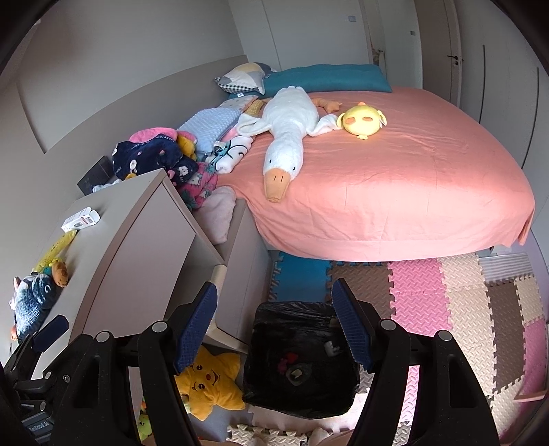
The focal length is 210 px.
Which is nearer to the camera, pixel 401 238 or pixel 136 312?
pixel 136 312

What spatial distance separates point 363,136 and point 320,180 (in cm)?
36.3

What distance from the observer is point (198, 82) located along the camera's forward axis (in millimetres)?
1150

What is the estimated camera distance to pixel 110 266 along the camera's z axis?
0.765 ft

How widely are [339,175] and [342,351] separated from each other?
62.1cm

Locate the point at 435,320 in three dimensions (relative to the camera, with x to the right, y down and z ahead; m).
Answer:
(0.681, 0.378, 0.634)

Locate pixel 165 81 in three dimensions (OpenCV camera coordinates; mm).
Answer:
(-616, -843, 848)

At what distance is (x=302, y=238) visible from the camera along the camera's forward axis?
0.835 m

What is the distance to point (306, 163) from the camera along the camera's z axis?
0.725 meters

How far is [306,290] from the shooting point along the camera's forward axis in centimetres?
91.6

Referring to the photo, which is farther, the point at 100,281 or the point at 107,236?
the point at 107,236

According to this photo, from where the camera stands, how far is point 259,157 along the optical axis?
821 millimetres

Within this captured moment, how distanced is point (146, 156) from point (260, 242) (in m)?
0.562

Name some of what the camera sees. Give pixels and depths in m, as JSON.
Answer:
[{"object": "lined bin", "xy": [298, 364], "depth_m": 0.665}]

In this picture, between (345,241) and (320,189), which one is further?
(345,241)

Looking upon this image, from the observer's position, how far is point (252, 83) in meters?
1.399

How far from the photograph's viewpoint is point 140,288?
288 millimetres

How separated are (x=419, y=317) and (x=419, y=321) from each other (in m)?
0.019
